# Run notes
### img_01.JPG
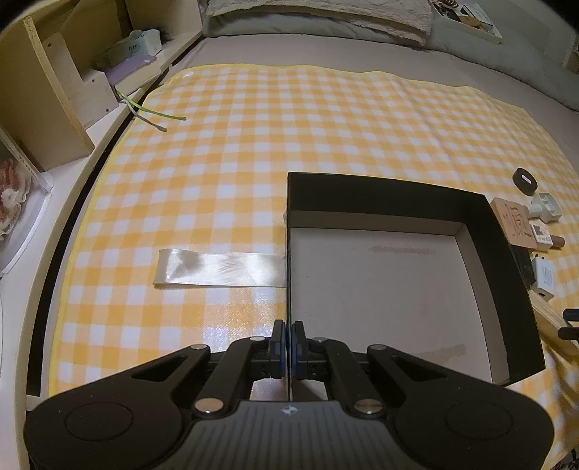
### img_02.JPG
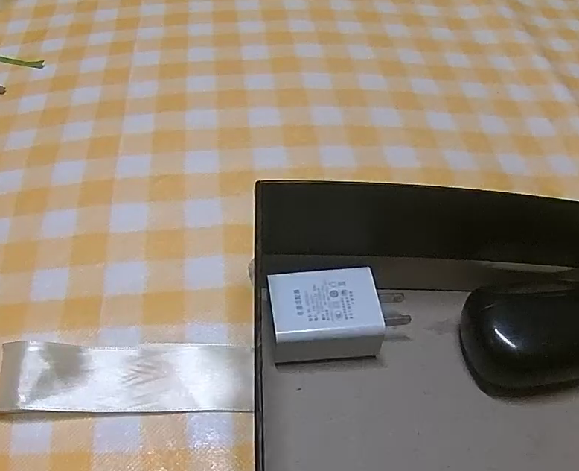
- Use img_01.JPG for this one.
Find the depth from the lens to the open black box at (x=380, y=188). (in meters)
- 0.220 meters
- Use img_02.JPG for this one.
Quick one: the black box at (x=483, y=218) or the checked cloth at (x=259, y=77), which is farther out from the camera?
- The checked cloth
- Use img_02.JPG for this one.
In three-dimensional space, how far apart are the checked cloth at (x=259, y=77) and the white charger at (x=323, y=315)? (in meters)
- 0.213 meters
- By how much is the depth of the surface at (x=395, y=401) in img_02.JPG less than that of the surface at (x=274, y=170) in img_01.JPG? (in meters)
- 0.072 meters
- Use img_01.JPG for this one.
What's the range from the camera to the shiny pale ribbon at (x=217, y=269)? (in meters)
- 0.232 meters
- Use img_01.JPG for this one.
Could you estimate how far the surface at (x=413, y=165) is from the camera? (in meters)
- 0.333 meters
